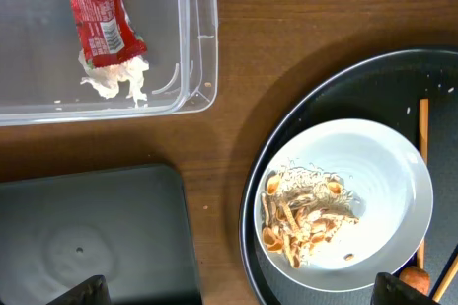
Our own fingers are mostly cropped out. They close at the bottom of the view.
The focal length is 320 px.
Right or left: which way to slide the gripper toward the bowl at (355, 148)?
Aligning the TCP with the bowl at (355, 148) requires a shift to the right.
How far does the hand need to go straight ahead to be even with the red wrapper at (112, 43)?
The forward offset of the red wrapper at (112, 43) from the gripper's fingertips along the gripper's axis is 22.7 centimeters.
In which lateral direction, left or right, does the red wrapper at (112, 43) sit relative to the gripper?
The side of the gripper that the red wrapper at (112, 43) is on is the left.
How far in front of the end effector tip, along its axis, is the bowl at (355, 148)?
Only counting the approach direction, the bowl at (355, 148) is forward of the fingertip plane by 23.9 centimeters.
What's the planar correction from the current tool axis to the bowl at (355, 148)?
To line the gripper up with the bowl at (355, 148) in its own frame, it should move 11.6 centimeters to the right and 4.5 centimeters down.
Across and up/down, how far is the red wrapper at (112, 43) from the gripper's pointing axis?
Aligning the claw with the red wrapper at (112, 43) in the gripper's frame takes 11.3 centimeters to the left and 5.6 centimeters up.
